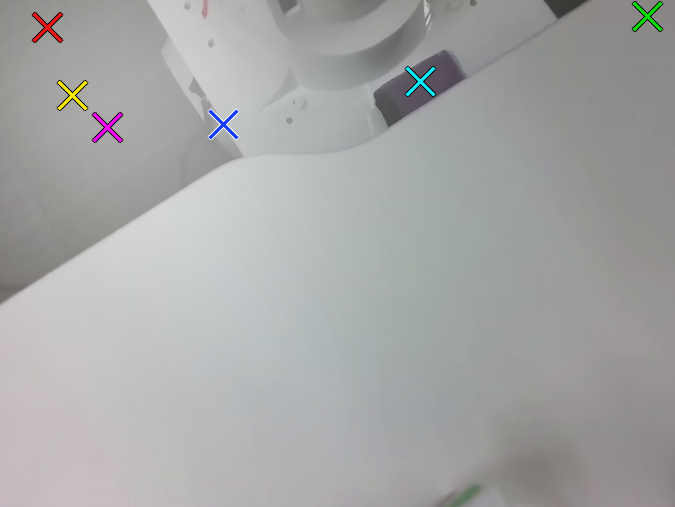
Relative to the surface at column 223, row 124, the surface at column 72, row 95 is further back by 296 mm.
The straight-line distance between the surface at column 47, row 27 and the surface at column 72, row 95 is 130 mm.
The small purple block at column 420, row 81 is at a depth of 768 mm.
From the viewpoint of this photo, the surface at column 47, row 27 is 1141 mm away.
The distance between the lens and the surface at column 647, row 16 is 267 mm.
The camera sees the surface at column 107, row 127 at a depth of 1106 mm.
